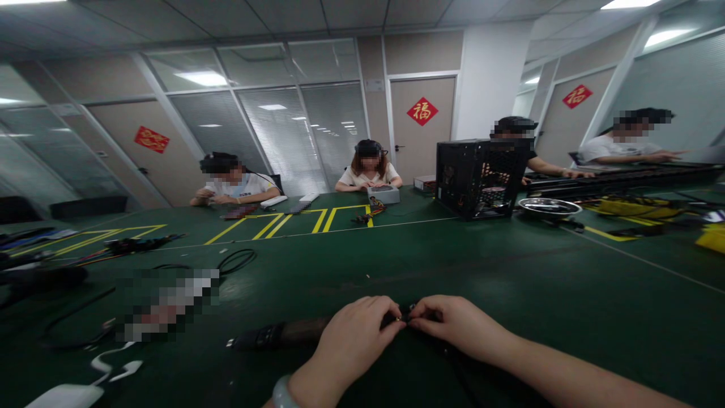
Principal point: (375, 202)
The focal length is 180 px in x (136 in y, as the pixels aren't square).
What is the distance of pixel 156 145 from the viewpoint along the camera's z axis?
272.4 centimetres

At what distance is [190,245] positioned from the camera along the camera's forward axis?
662mm

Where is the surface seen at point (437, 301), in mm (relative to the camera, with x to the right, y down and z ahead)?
(98, 207, 276)

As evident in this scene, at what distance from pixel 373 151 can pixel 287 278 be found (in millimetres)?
1058

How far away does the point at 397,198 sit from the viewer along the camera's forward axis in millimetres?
881

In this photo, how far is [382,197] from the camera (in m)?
0.85

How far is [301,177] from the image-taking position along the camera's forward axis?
422.3 centimetres

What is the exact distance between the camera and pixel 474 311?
0.25 meters

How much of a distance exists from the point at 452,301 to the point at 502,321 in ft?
0.56

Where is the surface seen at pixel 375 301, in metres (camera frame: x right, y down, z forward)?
(0.000, 0.204, 0.271)

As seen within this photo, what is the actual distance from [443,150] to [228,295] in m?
0.89

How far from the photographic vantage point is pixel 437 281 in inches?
15.33

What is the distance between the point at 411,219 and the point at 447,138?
8.883 feet

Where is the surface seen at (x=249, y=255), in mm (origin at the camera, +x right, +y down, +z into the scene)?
(-388, 218, 539)

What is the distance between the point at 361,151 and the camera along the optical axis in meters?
1.18

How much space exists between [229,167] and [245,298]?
49.06 inches

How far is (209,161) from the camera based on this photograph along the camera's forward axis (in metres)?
1.12

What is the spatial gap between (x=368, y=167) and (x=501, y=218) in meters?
0.91
